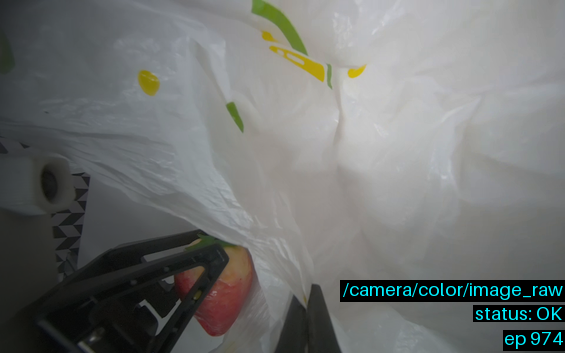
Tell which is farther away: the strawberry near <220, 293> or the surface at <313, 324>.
Looks like the strawberry near <220, 293>.
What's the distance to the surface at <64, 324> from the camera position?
Estimated at 9.8 cm.
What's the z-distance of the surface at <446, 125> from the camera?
I'd estimate 13.5 cm.
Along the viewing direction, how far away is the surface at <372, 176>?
It's roughly 16.6 cm from the lens.
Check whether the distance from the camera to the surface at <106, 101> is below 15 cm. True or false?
True
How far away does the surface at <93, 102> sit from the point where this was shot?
10.0 cm.
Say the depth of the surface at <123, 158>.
About 10.1 cm.
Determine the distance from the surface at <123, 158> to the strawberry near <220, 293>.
They're about 10.5 cm apart.
